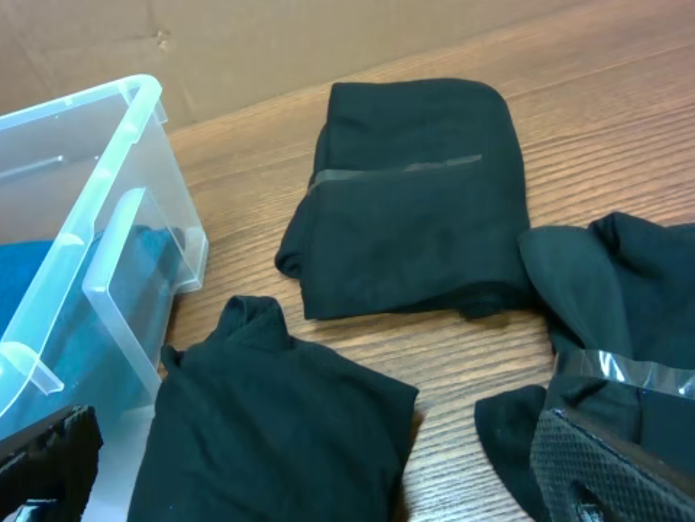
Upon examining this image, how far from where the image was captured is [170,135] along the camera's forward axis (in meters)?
0.571

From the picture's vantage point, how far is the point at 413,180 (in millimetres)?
319

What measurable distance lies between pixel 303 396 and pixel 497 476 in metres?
0.094

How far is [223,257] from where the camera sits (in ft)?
1.226

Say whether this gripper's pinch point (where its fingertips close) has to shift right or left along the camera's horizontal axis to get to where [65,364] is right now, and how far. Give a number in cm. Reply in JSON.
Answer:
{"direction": "left", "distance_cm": 10.9}

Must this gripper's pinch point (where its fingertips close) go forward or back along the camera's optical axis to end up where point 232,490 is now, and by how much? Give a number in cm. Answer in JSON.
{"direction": "forward", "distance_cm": 9.2}

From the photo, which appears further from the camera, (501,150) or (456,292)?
(501,150)

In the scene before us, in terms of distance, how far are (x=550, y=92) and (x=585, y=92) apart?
28mm

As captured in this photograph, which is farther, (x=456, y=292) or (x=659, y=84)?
(x=659, y=84)

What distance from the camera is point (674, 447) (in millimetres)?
182

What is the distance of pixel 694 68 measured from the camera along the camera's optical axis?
42.1 cm

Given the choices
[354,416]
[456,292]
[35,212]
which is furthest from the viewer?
[35,212]

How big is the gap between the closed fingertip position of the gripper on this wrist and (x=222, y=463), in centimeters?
12.1

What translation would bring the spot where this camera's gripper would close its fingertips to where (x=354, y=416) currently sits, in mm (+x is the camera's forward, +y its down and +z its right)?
(120, 36, 9)

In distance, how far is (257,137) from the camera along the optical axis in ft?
1.687

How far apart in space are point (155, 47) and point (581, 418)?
0.589m

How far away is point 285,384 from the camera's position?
22.1 cm

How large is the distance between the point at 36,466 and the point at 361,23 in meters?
0.594

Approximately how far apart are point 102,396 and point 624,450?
21.7cm

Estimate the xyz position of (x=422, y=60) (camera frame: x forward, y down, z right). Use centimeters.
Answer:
(56.2, -23.8, 8.8)

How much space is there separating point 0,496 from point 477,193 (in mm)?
280

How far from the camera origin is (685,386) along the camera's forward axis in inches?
7.70

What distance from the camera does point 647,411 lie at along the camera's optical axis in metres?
0.191

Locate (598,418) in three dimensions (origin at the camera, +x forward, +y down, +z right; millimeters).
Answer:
(191, 62, 99)

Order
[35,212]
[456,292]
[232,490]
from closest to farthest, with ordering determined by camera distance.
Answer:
[232,490]
[456,292]
[35,212]

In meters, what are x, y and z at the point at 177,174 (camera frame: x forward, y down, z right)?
(0.346, -0.065, -0.128)

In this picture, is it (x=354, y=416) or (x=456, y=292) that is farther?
(x=456, y=292)
